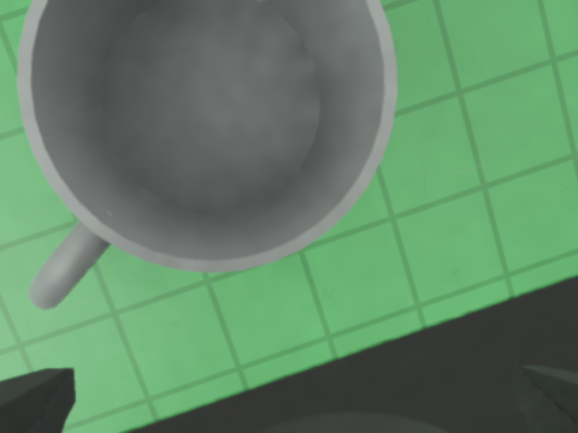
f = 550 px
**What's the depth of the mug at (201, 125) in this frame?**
20.2cm

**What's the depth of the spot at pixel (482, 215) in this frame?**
22.7cm

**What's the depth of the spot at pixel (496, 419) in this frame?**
60.6cm

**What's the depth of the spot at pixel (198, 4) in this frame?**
19.5cm

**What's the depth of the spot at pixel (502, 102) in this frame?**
22.0cm

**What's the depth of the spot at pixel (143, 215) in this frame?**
16.1cm

